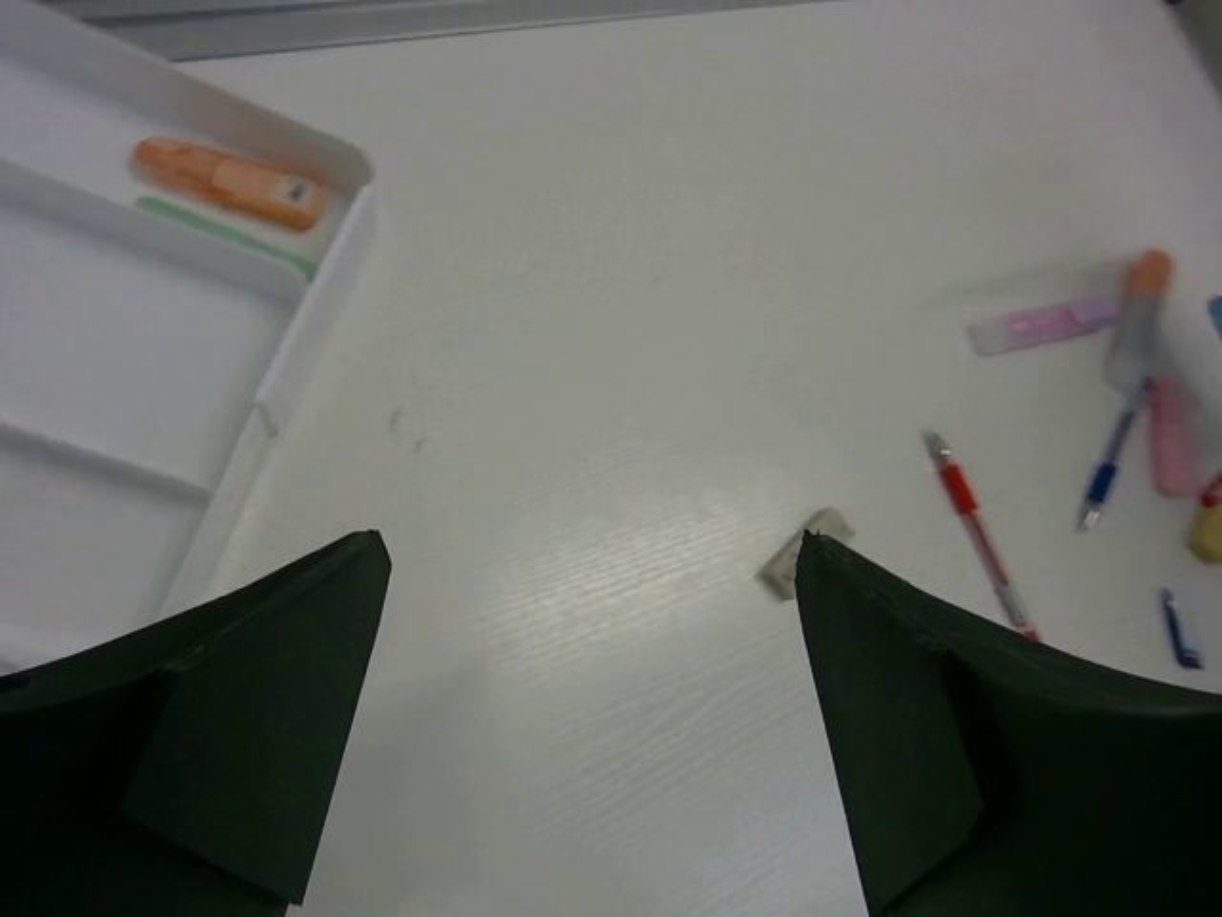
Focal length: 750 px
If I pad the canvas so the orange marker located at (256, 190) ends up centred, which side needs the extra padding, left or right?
left
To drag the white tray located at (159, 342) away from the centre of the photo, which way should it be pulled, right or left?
left
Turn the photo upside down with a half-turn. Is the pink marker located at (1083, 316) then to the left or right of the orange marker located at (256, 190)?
left
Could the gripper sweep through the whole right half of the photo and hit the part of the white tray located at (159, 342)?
no
